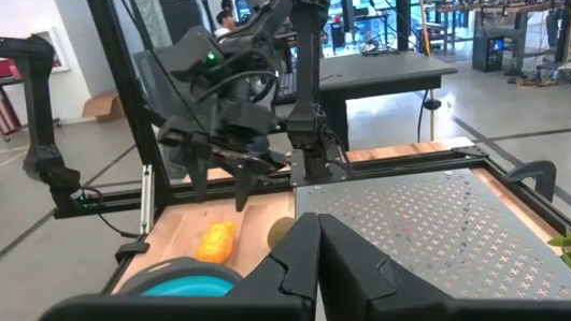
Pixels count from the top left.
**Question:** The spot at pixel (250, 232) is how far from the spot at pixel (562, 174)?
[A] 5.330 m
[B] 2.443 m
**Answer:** B

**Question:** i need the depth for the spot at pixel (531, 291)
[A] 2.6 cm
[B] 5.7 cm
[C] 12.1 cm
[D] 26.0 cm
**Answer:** D

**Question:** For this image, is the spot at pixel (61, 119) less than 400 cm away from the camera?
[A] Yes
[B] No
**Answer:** B

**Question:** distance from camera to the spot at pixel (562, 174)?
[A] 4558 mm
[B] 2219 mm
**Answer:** B

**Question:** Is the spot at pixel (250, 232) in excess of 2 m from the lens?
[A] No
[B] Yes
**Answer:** A

